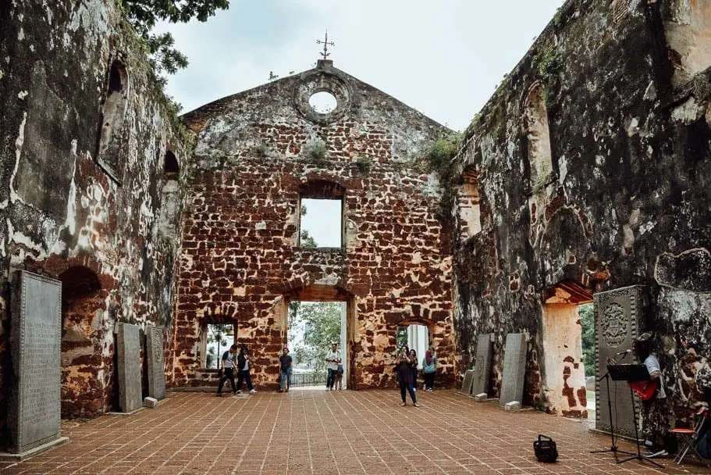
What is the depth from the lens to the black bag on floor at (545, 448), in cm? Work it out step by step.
Edge pixels: (544, 434), (544, 462)
Actual size across the line of sight: about 27.0 cm
Size in the image = 462 - 434 = 28 px
Focal length: about 540 px
Depth = focal length * actual size / size in the image = 540 * 27.0 / 28 = 520.7 cm
